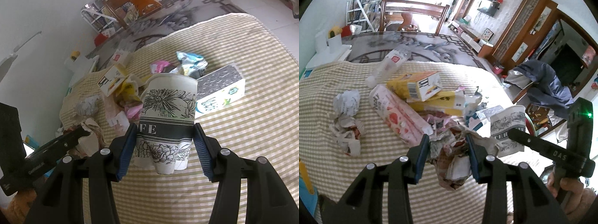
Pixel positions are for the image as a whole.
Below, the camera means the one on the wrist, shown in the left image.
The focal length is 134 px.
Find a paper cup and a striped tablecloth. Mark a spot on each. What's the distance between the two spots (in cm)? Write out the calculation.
Paper cup: at (167, 118), depth ≈ 9.9 cm
Striped tablecloth: at (261, 99), depth ≈ 18.1 cm
Gap in the image plane ≈ 16.1 cm
Depth gap = 18.1 − 9.9 = 8.2 cm
Distance = √(gap in the image plane² + depth gap²) = √(16.1² + 8.2²) = 18.1 cm
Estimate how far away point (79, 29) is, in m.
0.813
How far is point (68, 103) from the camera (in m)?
0.461
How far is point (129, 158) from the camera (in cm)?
8.5
